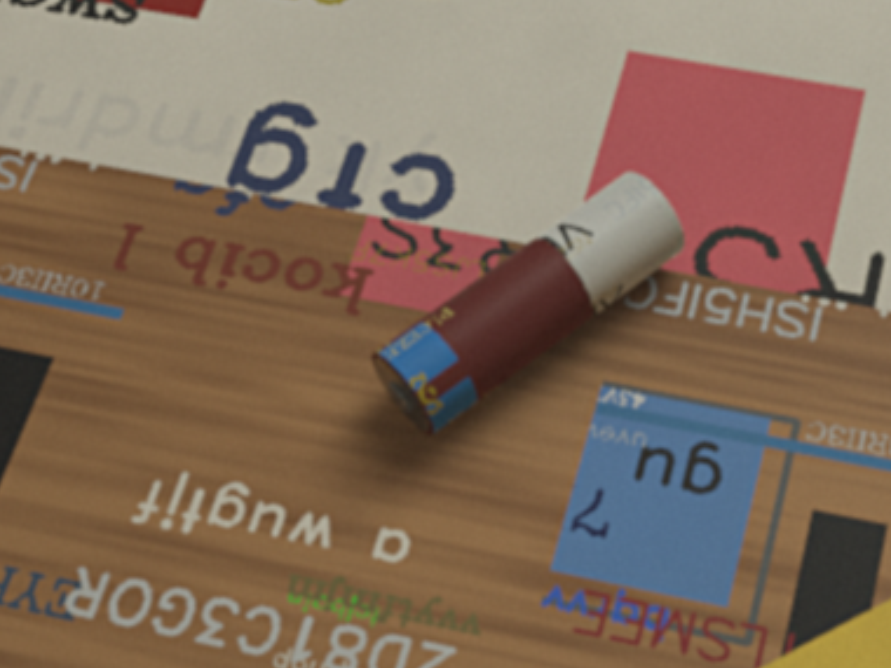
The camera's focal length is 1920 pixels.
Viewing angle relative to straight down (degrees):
32 deg
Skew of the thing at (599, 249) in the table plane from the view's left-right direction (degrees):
38 deg
